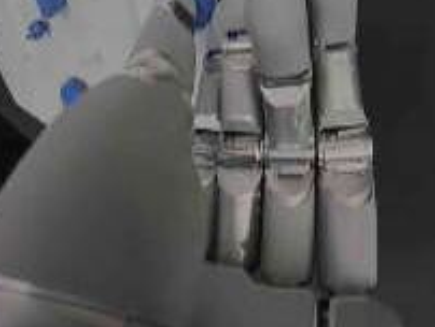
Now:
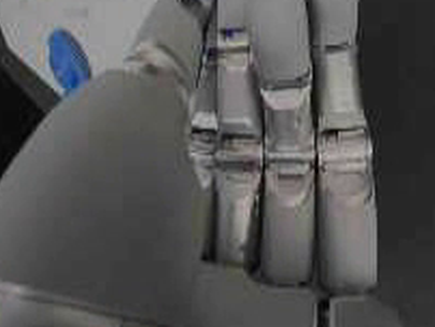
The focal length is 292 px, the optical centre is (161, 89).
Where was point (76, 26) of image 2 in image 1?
[89, 73]
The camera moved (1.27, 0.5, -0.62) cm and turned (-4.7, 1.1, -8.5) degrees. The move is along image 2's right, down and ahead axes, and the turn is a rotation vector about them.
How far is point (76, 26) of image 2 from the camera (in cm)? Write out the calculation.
Match in image 1: (89, 73)
Lens distortion: too large to triangulate
Depth by eye ≈ 25.6 cm
